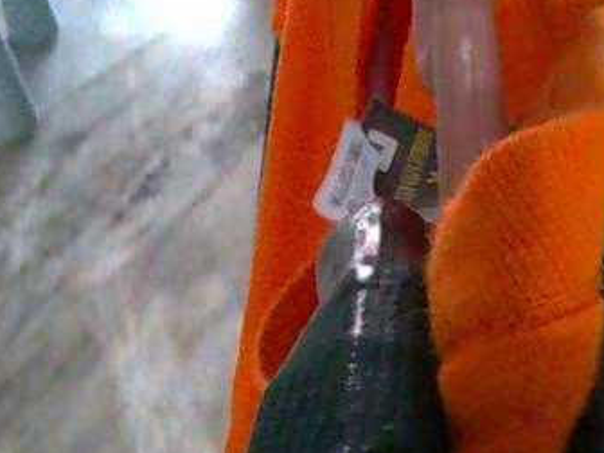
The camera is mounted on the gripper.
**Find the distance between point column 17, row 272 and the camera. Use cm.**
Looks like 98.4 centimeters.

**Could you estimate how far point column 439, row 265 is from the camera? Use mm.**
It's roughly 60 millimeters from the lens.

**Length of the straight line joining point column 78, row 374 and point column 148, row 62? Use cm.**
About 58.7 centimeters, straight-line.

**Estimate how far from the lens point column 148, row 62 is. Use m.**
Close to 1.270 meters.

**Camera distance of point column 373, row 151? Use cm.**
The camera is 12.6 centimeters from point column 373, row 151.

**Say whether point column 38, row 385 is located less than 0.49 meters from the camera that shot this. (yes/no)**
no

